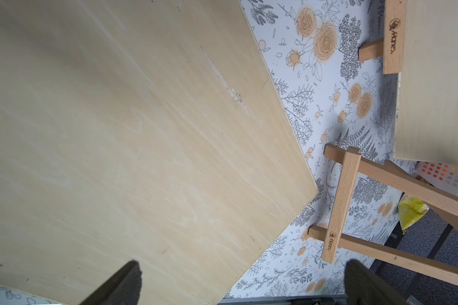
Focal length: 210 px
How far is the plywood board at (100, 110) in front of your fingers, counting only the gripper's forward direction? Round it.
10 cm

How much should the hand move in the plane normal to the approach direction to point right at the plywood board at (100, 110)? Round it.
left: 11 cm, up: 4 cm

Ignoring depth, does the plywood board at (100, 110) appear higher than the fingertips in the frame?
yes

